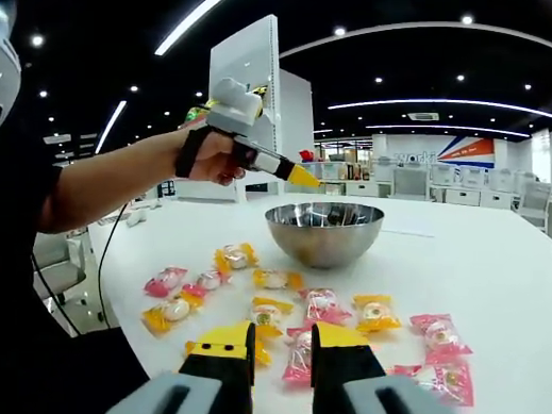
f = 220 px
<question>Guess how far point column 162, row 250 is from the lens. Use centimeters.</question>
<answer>around 47.1 cm</answer>
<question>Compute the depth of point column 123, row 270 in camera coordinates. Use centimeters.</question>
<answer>around 35.5 cm</answer>
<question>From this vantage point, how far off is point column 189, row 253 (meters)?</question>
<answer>around 0.449 m</answer>
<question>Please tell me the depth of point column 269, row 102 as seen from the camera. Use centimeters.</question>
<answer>around 131.6 cm</answer>
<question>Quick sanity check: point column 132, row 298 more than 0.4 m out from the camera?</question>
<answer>no</answer>
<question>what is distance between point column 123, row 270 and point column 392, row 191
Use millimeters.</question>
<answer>around 2419 mm</answer>
